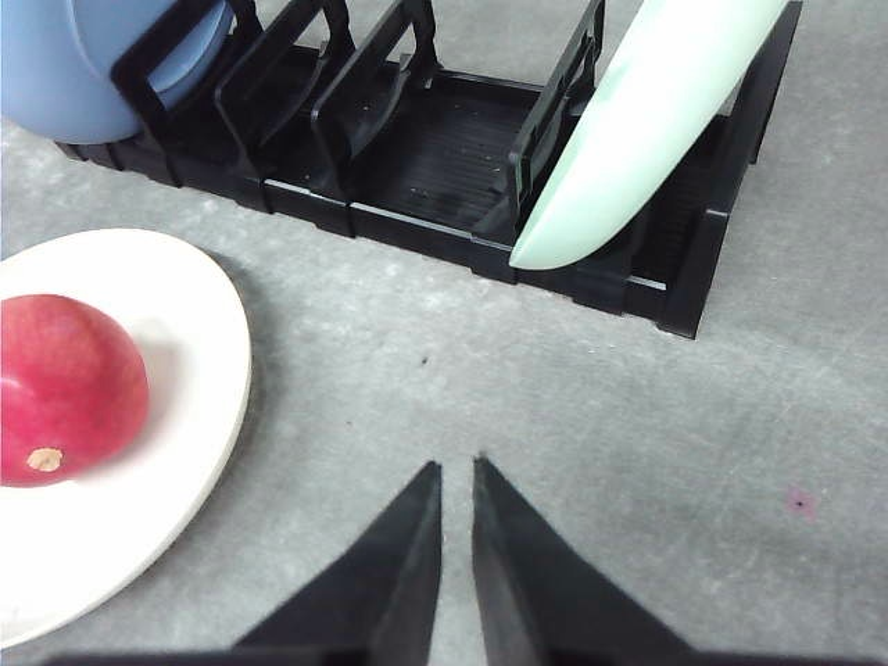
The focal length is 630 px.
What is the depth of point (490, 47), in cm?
39.0
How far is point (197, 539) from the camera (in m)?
0.261
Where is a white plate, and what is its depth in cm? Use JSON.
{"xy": [81, 534], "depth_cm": 26.6}
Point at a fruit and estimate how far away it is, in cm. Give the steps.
Location: (72, 368)
Edges: (74, 300), (74, 475)
Apparent span = 475 - 300 = 175 px
Real span ~ 6.9 cm
Distance = focal length * real span / apparent span = 630 * 6.9 / 175 = 24.8 cm
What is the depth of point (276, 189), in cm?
32.8
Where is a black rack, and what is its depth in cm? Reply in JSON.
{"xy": [408, 153], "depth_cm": 34.6}
